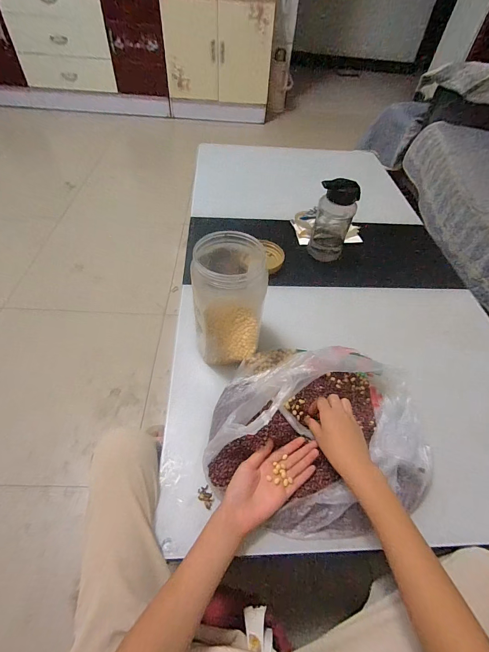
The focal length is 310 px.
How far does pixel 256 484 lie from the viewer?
1.403 feet

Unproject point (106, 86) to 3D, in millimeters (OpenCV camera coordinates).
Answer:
(-885, -1534, 2020)

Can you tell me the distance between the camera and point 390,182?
108.7 centimetres

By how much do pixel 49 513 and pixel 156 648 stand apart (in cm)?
64.6

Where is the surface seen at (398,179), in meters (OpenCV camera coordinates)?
(0.873, -0.833, 1.788)

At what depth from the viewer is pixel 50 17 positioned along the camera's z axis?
169.7cm

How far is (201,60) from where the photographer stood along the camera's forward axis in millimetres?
2055

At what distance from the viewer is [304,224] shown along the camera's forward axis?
83.6 cm

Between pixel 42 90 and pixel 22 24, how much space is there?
320mm

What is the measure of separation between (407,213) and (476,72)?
3.638 ft

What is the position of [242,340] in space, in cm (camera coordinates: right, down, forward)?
(-0.4, 2.7, 58.4)

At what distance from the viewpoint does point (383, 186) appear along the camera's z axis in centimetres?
106.8

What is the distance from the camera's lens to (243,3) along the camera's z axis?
184.3 centimetres

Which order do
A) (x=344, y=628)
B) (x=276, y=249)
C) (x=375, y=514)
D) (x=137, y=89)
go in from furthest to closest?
(x=137, y=89), (x=276, y=249), (x=344, y=628), (x=375, y=514)

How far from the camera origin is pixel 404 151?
171.1 centimetres

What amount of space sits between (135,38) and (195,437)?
95.14 inches

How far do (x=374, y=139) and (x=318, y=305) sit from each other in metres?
1.607

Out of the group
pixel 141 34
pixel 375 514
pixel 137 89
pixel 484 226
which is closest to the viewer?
pixel 375 514

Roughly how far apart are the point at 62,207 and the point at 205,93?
54.71 inches

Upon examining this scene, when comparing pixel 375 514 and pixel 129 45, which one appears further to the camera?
pixel 129 45

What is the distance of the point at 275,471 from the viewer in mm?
442

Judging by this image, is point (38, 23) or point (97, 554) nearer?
point (97, 554)

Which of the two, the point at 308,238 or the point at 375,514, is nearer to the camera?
the point at 375,514
